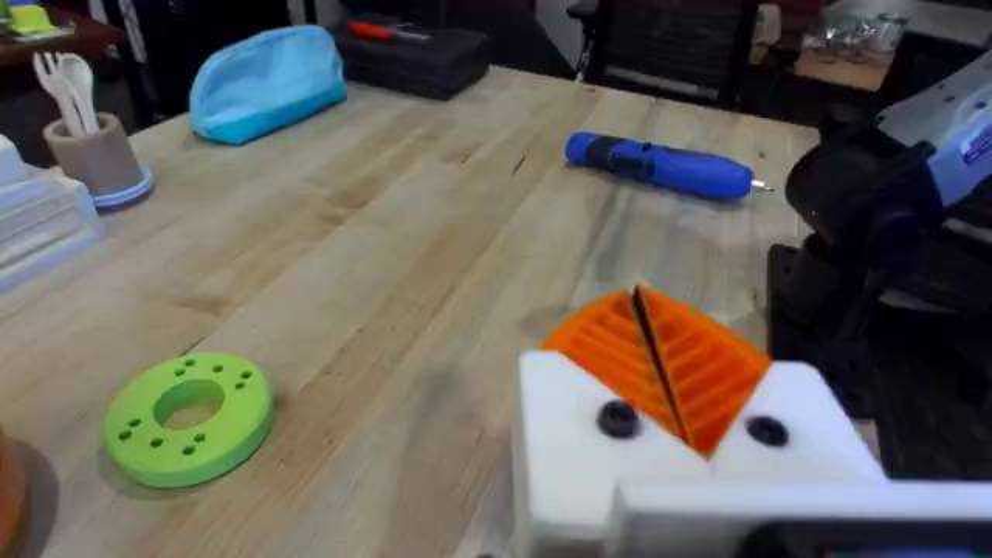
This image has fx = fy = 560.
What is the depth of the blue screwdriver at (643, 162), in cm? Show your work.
Actual size ≈ 23.3 cm
Edge pixels: (566, 147), (769, 188)
Size in the image = √((769 - 566)² + (188 - 147)²) = 207 px
Distance from the camera = focal length × actual size / size in the image = 560 × 23.3 / 207 = 63.0 cm
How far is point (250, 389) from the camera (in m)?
0.34
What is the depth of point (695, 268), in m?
0.51
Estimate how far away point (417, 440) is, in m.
0.34
